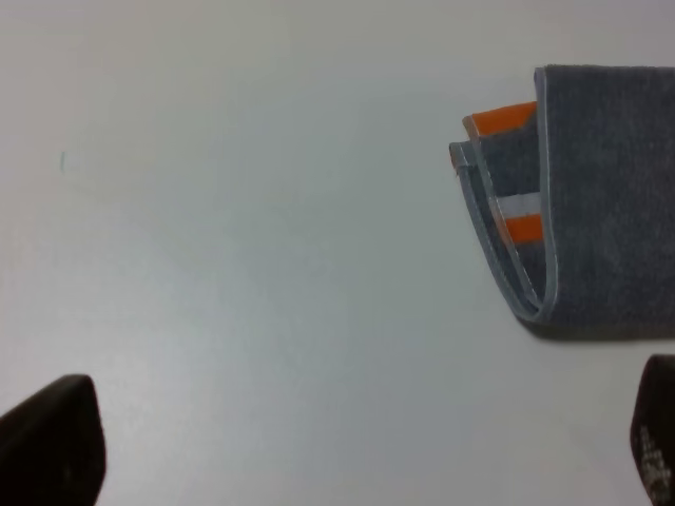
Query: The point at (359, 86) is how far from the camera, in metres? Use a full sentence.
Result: The point at (359, 86) lies at roughly 0.426 metres from the camera.
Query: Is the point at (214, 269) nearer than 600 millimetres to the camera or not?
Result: Yes.
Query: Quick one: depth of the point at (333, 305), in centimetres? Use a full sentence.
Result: Relative to the camera, the point at (333, 305) sits at a depth of 35.8 centimetres.
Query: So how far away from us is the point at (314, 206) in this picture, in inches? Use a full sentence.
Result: The point at (314, 206) sits 15.2 inches from the camera.
